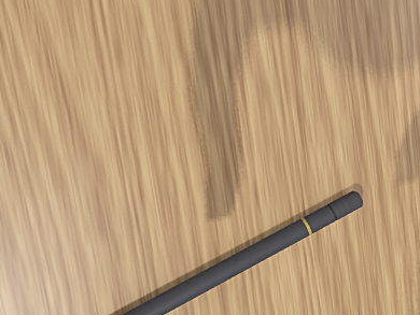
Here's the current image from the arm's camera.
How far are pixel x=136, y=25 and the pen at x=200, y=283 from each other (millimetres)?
100mm

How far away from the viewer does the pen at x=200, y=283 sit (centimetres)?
17.8cm

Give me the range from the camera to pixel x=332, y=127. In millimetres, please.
185mm

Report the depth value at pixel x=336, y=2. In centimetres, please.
17.8cm

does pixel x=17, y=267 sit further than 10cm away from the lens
yes

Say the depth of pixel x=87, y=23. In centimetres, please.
16.6cm

